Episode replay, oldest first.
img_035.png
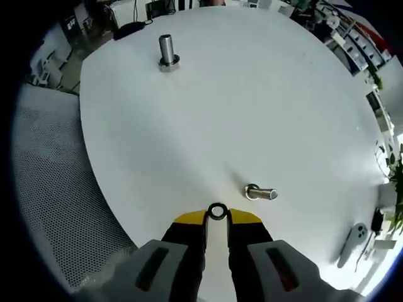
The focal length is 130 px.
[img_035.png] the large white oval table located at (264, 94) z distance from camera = 8 in.
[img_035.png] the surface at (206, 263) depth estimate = 5 in.
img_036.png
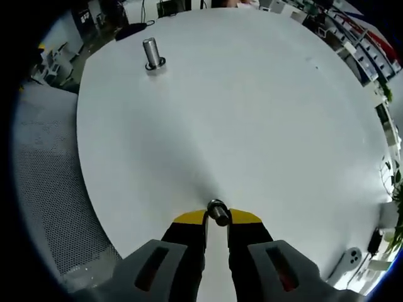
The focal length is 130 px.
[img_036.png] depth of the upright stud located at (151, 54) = 6 in.
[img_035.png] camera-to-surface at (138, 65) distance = 8 in.
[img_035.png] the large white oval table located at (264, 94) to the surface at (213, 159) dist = 6 in.
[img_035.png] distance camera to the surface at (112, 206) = 5 in.
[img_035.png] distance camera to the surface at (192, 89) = 7 in.
